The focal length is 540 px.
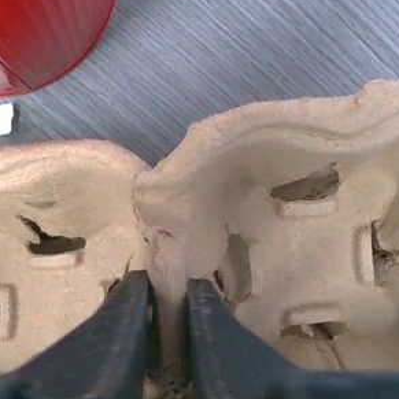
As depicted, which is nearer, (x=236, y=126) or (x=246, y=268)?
(x=236, y=126)

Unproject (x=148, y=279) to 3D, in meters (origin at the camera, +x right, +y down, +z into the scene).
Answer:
(-0.013, 0.021, 0.139)

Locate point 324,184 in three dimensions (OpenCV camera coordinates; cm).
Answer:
(3.9, -0.5, 16.9)

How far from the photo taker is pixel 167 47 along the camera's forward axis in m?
0.23

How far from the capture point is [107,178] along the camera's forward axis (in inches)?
5.91

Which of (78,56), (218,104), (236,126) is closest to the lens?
(236,126)

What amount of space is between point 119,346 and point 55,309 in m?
0.10

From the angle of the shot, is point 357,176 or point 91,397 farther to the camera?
point 357,176

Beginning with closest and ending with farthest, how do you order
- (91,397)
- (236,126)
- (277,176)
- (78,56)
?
(91,397), (236,126), (277,176), (78,56)

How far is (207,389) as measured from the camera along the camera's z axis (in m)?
0.07

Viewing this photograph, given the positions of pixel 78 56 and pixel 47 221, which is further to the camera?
pixel 78 56

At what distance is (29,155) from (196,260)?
5.6 centimetres

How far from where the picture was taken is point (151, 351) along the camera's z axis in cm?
13.2

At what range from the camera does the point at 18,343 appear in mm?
182

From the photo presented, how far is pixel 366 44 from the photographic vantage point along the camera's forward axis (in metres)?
0.25

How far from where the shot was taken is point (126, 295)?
123 millimetres

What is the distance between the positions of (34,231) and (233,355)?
4.33 inches

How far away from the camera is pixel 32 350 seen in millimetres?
181

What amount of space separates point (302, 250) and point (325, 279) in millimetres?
12

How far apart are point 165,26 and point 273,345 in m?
0.14

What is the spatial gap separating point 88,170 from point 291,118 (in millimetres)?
57

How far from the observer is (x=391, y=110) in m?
0.14

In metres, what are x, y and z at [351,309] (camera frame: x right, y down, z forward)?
(0.049, 0.035, 0.173)
